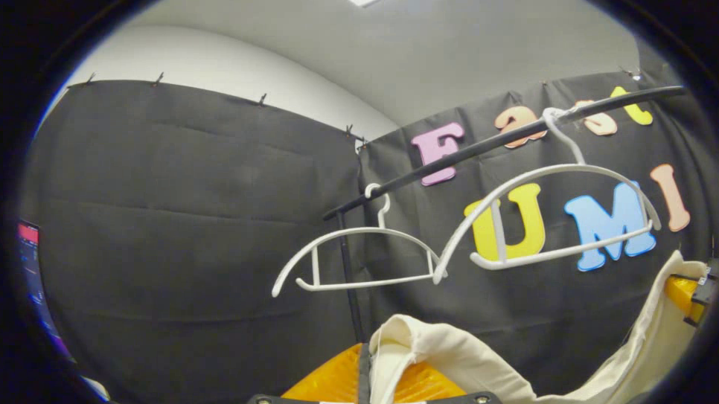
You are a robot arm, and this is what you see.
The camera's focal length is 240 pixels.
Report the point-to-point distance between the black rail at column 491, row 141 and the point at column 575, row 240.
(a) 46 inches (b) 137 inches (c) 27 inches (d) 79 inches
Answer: (c)
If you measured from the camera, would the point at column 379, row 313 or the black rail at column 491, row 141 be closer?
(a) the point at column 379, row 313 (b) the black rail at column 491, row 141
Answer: (b)
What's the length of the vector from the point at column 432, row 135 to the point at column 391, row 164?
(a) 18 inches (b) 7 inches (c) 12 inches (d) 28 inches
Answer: (c)
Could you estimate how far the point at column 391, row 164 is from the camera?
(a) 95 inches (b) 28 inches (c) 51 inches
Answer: (c)
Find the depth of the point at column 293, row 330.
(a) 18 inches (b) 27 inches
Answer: (b)
